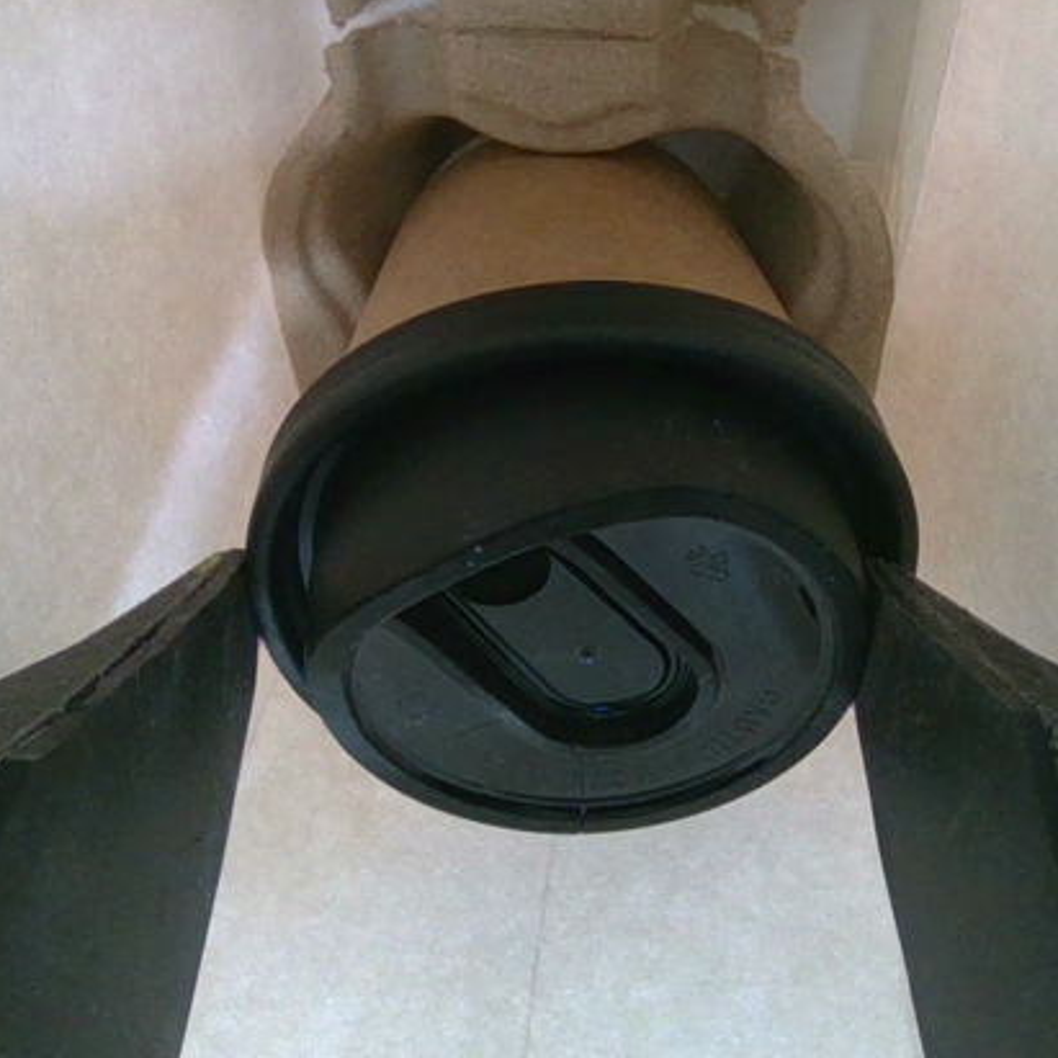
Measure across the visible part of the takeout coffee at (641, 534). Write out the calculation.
Real span ≈ 7.1 cm
Opposite edges: (344, 360), (861, 663)
Apparent span = sqrt((861 - 344)^2 + (663 - 360)^2) = 599 px
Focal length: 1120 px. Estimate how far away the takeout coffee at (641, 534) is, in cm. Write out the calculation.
Distance = focal length * real span / apparent span = 1120 * 7.1 / 599 = 13.3 cm
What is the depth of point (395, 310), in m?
0.143
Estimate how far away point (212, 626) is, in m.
0.126
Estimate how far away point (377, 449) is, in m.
0.128
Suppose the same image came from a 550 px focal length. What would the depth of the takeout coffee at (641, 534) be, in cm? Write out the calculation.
Distance = focal length * real span / apparent span = 550 * 7.1 / 599 = 6.5 cm
